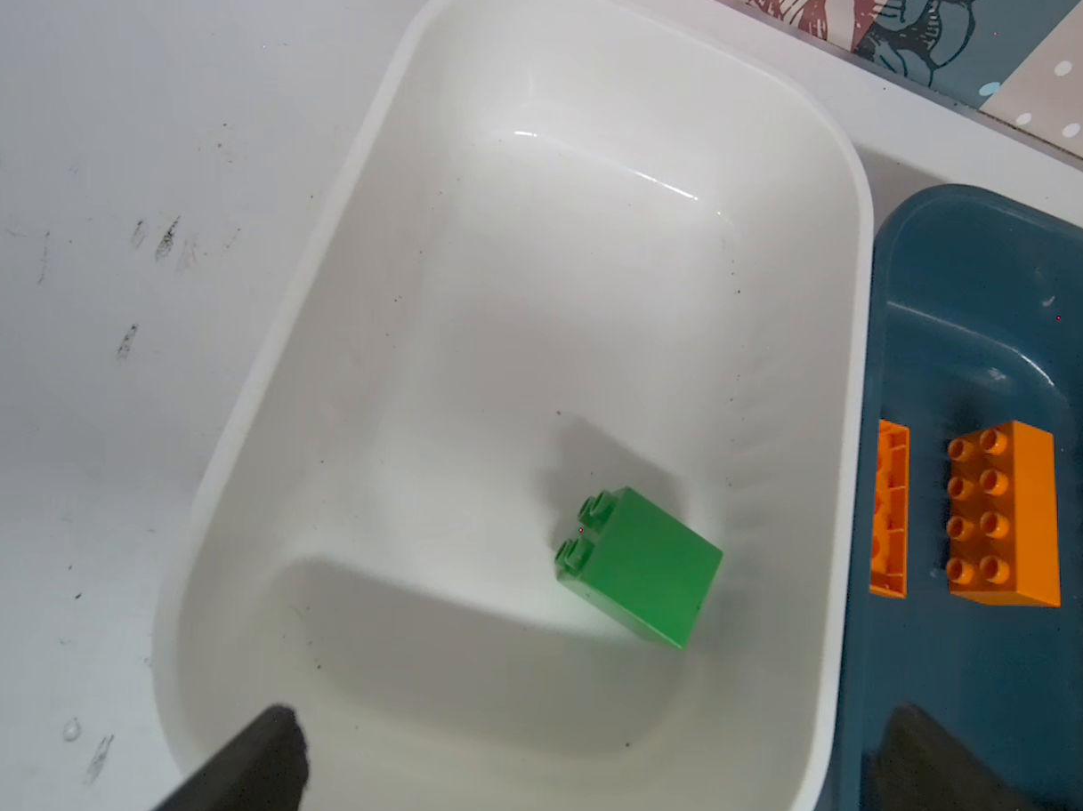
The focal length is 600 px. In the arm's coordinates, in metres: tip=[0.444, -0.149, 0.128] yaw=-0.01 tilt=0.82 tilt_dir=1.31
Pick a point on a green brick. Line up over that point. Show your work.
Green brick: pixel (641, 566)
Where the gripper would land: (494, 668)
Offset right in the picture ≈ 0.040 m
Offset up in the picture ≈ 0.028 m
Picture right, in the arm's axes = (cos(yaw), sin(yaw)) = (cos(-0.01), sin(-0.01)) = (1.000, -0.010)
Picture up, in the arm's axes = (-sin(yaw), cos(yaw)) = (0.010, 1.000)
Move = offset right · picture right + offset up · picture up = 0.040 · (1.000, -0.010) + 0.028 · (0.010, 1.000) = (0.040, 0.028) m
Target = tip + move = (0.444, -0.149) + (0.040, 0.028) = (0.484, -0.121) m
Length of the move = √(0.040² + 0.028²) = 0.049 m
Lined up to begin with (within 0.02 m)? 0.049 ≥ 0.02, so no
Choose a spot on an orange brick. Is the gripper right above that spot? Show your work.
Orange brick: pixel (1003, 529)
Where the gripper would land: (494, 668)
Offset right in the picture ≈ 0.186 m
Offset up in the picture ≈ 0.042 m
Picture right, in the arm's axes = (cos(yaw), sin(yaw)) = (cos(-0.01), sin(-0.01)) = (1.000, -0.010)
Picture up, in the arm's axes = (-sin(yaw), cos(yaw)) = (0.010, 1.000)
Move = offset right · picture right + offset up · picture up = 0.186 · (1.000, -0.010) + 0.042 · (0.010, 1.000) = (0.186, 0.040) m
Target = tip + move = (0.444, -0.149) + (0.186, 0.040) = (0.630, -0.109) m
Length of the move = √(0.186² + 0.040²) = 0.190 m
Lined up (within 0.02 m)? 0.190 ≥ 0.02, so no
